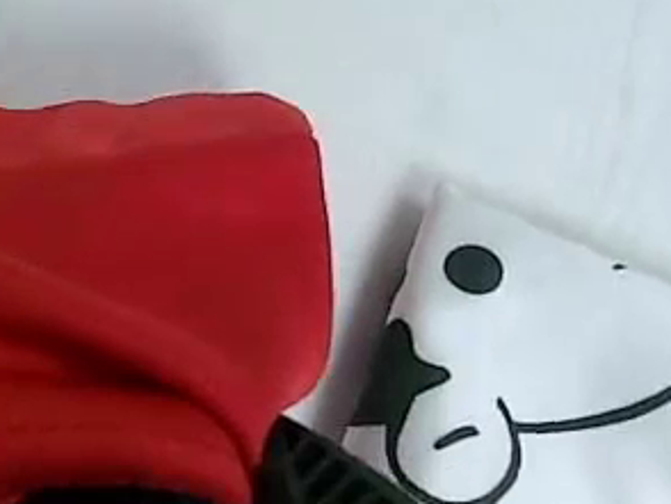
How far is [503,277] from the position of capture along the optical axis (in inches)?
7.90

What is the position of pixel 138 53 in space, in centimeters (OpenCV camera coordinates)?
(-3.9, -4.0, 20.5)

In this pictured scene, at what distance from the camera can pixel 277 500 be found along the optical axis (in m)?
0.120

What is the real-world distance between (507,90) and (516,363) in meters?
0.058

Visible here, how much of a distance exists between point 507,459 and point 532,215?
2.05 inches

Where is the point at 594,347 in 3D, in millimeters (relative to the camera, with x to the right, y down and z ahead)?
(50, 19, 201)

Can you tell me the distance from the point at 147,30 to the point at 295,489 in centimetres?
11.8

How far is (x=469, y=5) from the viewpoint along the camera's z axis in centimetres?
21.7

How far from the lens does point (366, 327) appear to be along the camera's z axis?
0.693 feet

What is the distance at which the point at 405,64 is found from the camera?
0.704 ft

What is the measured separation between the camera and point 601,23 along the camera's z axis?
0.728 ft

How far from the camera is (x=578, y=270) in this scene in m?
0.203

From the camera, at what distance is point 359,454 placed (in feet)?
0.640

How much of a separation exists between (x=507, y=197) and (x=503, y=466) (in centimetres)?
5.6

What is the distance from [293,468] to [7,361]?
41 mm

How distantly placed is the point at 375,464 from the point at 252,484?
0.069m

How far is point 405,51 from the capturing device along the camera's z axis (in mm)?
215

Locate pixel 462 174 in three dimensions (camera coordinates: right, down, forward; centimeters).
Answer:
(2.6, -1.6, 21.6)
